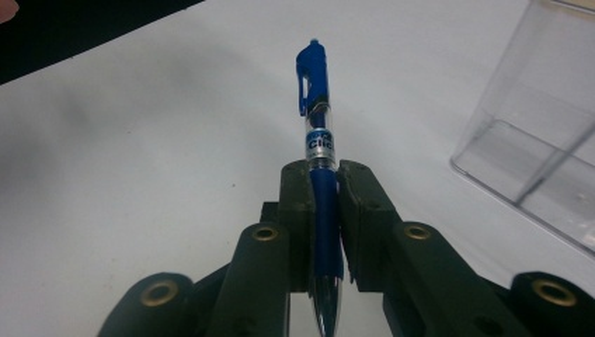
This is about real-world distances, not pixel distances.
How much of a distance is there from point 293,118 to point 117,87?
0.539 feet

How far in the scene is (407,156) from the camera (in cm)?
19.5

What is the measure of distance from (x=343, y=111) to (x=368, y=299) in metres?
0.131

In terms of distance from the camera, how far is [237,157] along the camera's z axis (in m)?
0.207

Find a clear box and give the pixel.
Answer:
(540, 134)

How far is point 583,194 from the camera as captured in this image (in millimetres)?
168

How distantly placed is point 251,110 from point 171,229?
4.12 inches

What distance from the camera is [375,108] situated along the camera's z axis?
0.732 ft

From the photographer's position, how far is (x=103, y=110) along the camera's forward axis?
24.9 centimetres

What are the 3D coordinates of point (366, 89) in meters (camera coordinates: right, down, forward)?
(0.054, -0.061, 0.237)

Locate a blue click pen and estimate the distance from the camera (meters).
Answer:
[319, 134], 0.110 meters

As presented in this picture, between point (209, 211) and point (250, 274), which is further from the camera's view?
point (209, 211)

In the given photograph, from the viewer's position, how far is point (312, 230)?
0.075 meters

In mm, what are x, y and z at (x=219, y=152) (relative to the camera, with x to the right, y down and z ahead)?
(-53, -11, 211)

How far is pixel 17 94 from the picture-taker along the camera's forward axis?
270 millimetres

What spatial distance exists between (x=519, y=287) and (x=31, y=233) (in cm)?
24.1

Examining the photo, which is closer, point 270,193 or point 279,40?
point 270,193

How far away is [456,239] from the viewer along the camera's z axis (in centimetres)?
16.0

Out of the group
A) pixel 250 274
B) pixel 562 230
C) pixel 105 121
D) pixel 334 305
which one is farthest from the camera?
pixel 105 121
